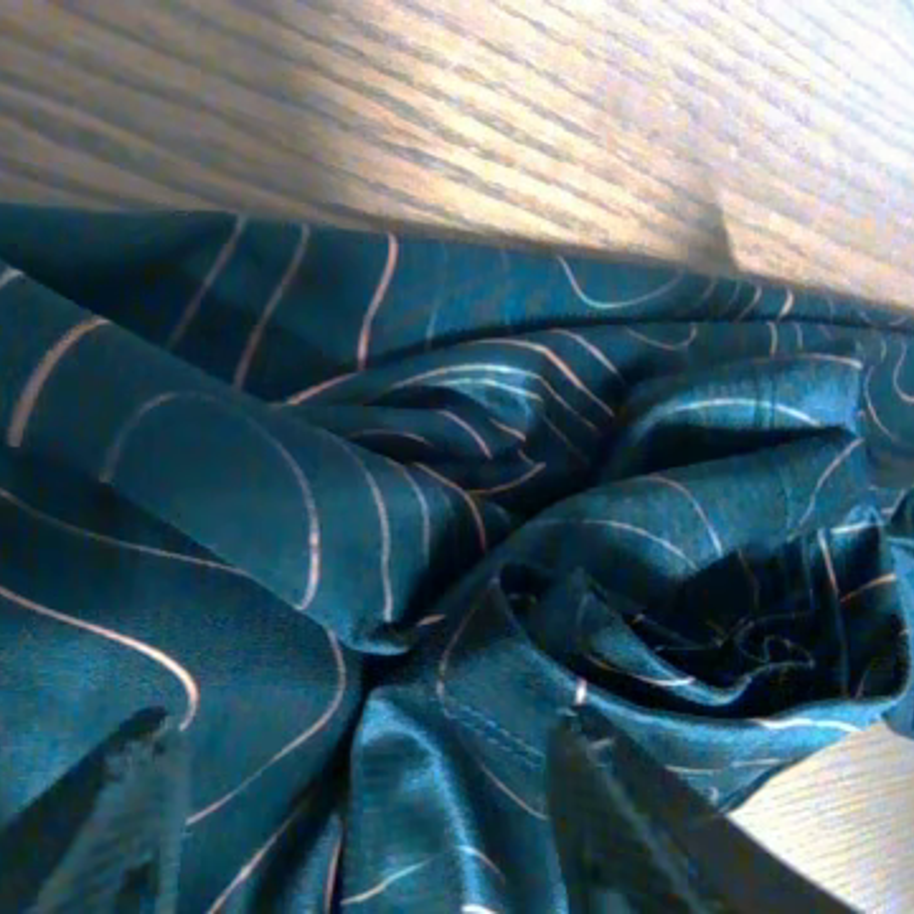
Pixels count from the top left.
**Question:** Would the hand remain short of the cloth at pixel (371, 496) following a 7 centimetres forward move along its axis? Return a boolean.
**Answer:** False

